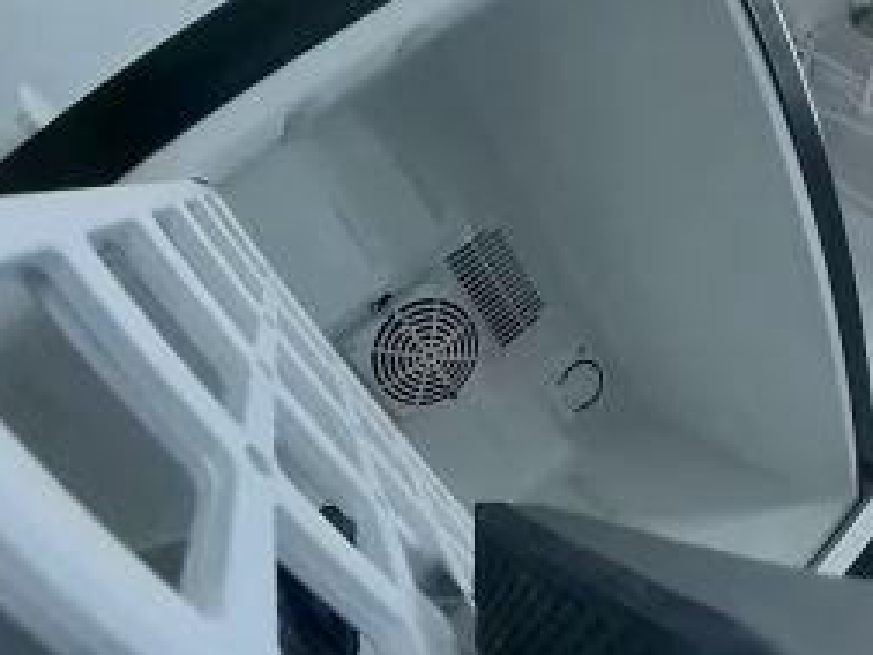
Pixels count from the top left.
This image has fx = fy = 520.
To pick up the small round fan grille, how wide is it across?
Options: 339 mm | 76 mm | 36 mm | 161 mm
76 mm
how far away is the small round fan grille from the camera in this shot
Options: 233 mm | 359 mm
359 mm
